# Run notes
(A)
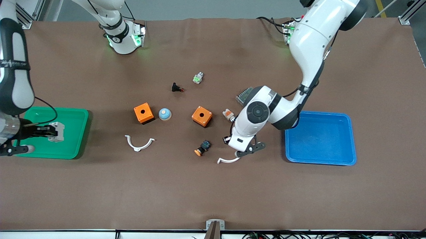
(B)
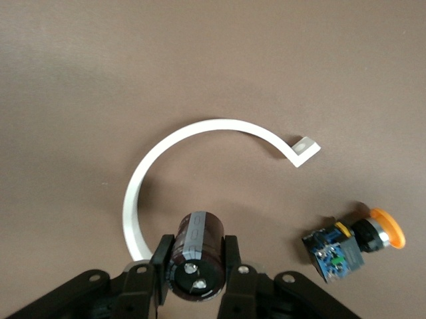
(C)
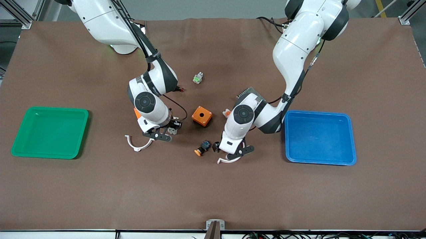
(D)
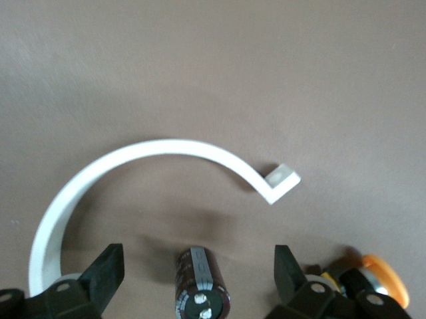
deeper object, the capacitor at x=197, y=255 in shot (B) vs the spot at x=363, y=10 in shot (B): the spot at x=363, y=10 in shot (B)
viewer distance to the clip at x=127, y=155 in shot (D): 0.141 metres
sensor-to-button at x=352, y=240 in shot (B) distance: 0.218 metres
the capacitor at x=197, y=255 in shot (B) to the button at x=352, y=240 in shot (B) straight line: 0.161 metres
